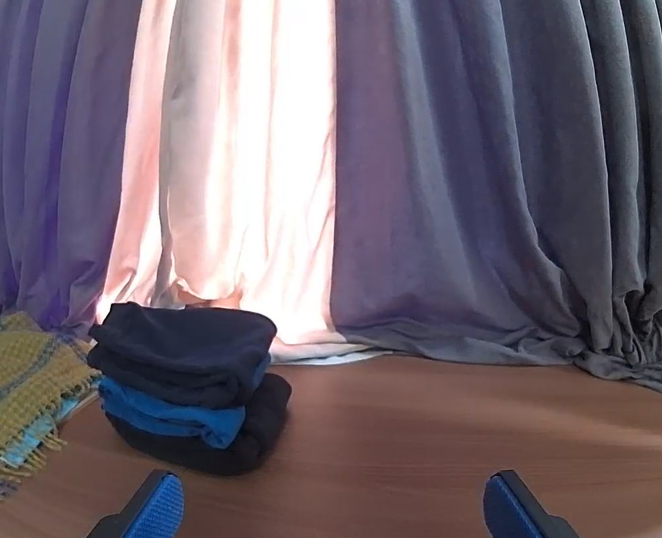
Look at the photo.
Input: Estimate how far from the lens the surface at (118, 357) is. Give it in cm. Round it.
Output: 48 centimeters
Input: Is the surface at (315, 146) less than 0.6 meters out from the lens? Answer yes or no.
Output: no
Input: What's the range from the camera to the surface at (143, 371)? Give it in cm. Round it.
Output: 47 centimeters
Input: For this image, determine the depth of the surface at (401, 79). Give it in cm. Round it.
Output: 63 centimeters
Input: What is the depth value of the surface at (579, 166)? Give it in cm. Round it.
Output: 60 centimeters
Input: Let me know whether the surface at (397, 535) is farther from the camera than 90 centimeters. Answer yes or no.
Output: no
